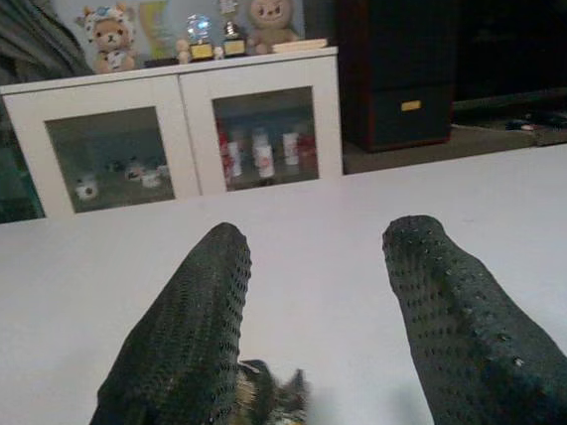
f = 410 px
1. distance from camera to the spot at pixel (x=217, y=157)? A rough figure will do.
~95 centimetres.
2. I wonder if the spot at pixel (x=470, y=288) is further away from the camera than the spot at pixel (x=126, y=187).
Nope.
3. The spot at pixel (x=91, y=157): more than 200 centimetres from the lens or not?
Nope.
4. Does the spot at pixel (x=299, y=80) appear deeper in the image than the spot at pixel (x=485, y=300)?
Yep.
